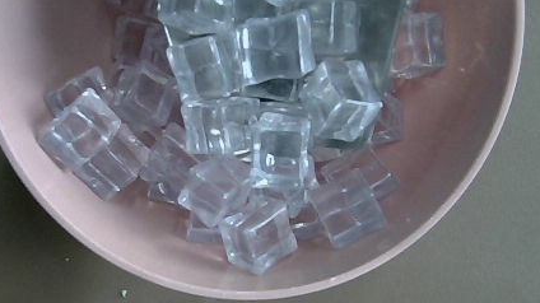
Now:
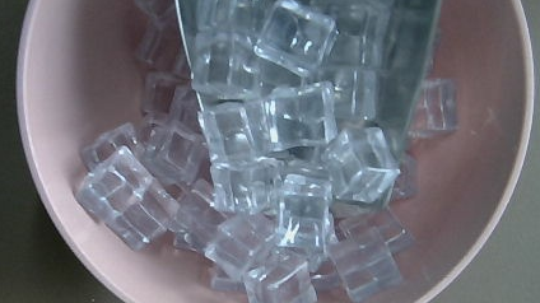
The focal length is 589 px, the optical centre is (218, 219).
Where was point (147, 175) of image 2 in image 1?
[115, 119]
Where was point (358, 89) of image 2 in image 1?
[337, 19]
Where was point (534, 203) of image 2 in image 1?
[526, 151]
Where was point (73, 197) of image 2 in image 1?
[36, 144]
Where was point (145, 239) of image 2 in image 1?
[116, 189]
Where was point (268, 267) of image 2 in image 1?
[245, 214]
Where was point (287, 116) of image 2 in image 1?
[260, 46]
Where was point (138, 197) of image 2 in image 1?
[105, 142]
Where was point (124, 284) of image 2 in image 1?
[90, 231]
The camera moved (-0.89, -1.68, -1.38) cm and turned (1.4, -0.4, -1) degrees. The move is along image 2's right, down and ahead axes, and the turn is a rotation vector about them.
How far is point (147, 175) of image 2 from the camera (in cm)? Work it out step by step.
Match in image 1: (115, 119)
Lens distortion: small
Corrected for the turn = (115, 119) rotated by (-1.4, 0.4, 1) degrees = (121, 132)
Shift in y = 132 - 175 = -43 px
Pixels from centre = 132 - 219 = -87 px
Depth = (focal length * move down - pixels from centre * move ahead) / shift = (589 * (-1.68) - (-87) * (-1.38)) / (-43) = (-989.52 - 120.06) / (-43) = -1109.58 / (-43) = 25.8 cm
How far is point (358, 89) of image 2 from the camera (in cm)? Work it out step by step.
Match in image 1: (337, 19)
Lens distortion: small
Corrected for the turn = (337, 19) rotated by (-1.4, 0.4, 1) degrees = (344, 37)
Shift in y = 37 - 89 = -52 px
Pixels from centre = 37 - 219 = -182 px
Depth = (focal length * move down - pixels from centre * move ahead) / shift = (589 * (-1.68) - (-182) * (-1.38)) / (-52) = (-989.52 - 251.16) / (-52) = -1240.68 / (-52) = 23.9 cm
